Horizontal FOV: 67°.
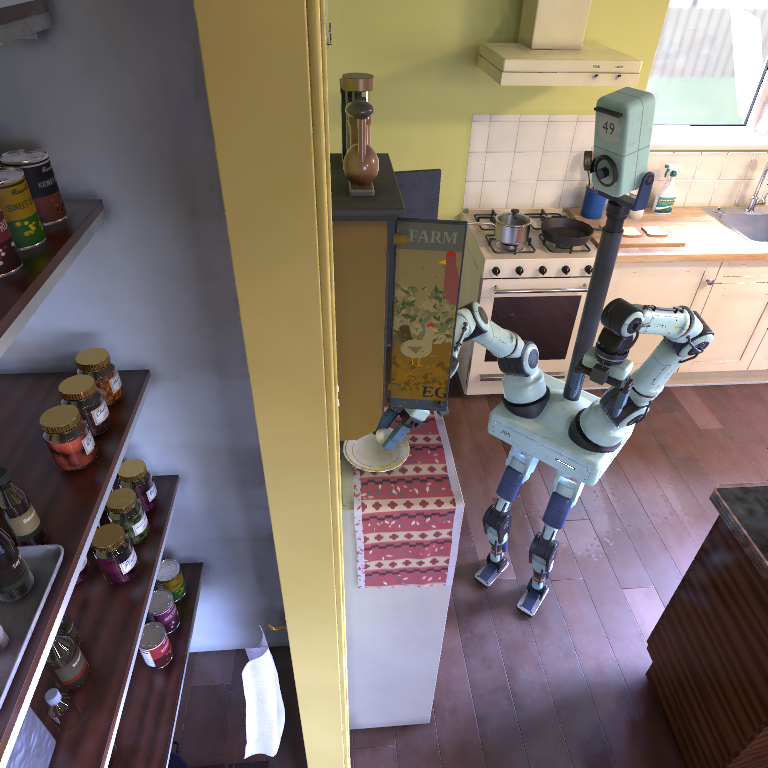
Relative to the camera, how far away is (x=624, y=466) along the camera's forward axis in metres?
2.949

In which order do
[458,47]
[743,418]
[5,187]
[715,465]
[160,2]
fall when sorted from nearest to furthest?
[5,187]
[160,2]
[458,47]
[715,465]
[743,418]

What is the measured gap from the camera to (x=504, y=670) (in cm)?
211.2

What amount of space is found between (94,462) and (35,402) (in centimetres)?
26.4

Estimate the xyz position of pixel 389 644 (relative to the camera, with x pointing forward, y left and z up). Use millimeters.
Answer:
(1624, -15, -730)

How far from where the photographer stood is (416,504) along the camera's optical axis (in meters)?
1.277

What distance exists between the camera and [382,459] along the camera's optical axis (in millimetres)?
1383

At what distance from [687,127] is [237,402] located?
9.925 ft

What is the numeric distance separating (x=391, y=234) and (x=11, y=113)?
71.6 centimetres

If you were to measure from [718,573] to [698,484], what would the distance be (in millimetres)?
1321

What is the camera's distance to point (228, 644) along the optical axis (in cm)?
212.8

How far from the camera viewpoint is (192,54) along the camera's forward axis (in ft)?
3.219

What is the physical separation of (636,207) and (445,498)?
822mm

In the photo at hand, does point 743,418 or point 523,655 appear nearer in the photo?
point 523,655

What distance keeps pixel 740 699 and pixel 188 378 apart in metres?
1.716

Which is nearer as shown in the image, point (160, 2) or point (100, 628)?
point (160, 2)

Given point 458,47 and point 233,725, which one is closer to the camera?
point 233,725

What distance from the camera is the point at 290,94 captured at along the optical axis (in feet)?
1.847

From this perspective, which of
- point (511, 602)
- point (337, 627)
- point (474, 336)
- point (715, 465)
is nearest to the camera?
point (337, 627)

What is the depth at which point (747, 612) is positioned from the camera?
156.3cm

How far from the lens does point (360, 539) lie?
1.318m

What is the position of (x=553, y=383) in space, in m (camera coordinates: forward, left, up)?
(1.977, -0.578, 0.002)

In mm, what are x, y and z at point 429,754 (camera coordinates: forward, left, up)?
(1889, -148, -1208)
